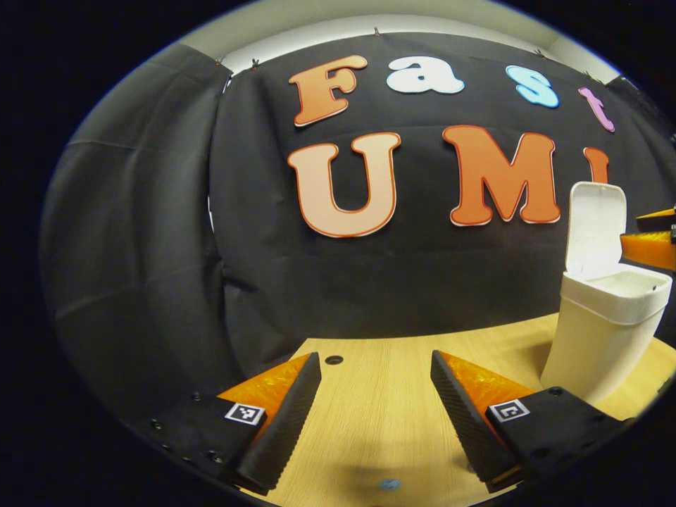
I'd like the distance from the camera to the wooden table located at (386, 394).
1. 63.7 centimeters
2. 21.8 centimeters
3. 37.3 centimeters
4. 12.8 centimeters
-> 3. 37.3 centimeters
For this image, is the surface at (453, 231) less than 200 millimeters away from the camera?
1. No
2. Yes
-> 1. No
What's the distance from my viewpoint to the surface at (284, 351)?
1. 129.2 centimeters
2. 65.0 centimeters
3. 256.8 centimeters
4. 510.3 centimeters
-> 2. 65.0 centimeters
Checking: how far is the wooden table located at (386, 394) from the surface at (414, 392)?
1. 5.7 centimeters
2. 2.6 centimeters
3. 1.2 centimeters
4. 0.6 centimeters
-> 1. 5.7 centimeters
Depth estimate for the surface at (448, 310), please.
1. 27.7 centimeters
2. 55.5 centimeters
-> 2. 55.5 centimeters
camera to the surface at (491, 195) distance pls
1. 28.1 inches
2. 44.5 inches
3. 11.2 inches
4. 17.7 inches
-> 4. 17.7 inches
